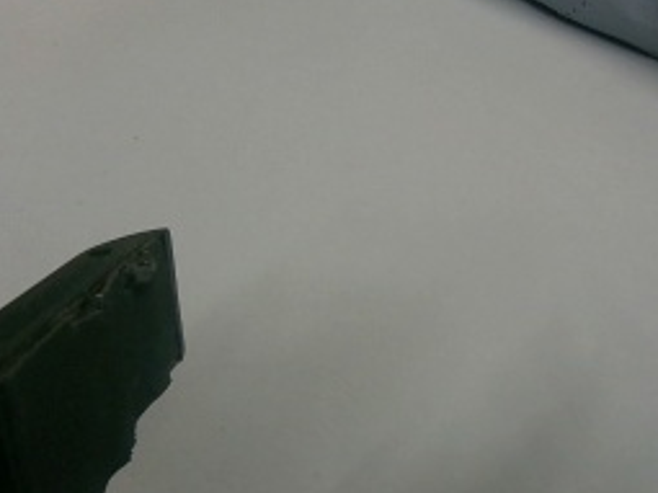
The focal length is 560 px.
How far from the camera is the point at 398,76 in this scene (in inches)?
9.55

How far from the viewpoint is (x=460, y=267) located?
0.18 meters

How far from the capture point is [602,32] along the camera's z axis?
263 mm

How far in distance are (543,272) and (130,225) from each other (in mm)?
136

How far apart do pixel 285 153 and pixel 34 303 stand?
0.15m

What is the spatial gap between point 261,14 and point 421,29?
0.253 ft

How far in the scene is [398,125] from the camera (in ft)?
0.73

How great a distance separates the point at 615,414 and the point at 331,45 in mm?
193

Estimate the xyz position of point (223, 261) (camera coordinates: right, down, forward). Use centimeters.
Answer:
(-3.3, 0.5, 18.4)

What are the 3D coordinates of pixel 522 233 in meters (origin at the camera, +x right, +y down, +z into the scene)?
(0.067, -0.004, 0.188)

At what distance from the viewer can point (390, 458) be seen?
0.14 m

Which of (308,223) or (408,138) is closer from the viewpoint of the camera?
(308,223)

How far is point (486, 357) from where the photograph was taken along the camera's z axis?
16.0cm

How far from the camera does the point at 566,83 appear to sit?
240 millimetres

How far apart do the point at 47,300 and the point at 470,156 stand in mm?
170

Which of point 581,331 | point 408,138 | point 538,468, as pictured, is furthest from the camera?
point 408,138

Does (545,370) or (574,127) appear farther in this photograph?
(574,127)

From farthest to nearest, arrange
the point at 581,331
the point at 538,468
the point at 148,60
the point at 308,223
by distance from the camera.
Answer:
the point at 148,60 > the point at 308,223 > the point at 581,331 > the point at 538,468

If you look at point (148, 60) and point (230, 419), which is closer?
point (230, 419)

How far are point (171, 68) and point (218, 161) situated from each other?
6.2cm

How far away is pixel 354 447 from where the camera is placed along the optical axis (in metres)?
0.15

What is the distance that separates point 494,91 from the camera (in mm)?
236

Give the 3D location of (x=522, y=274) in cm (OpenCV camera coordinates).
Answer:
(6.4, 0.9, 17.8)
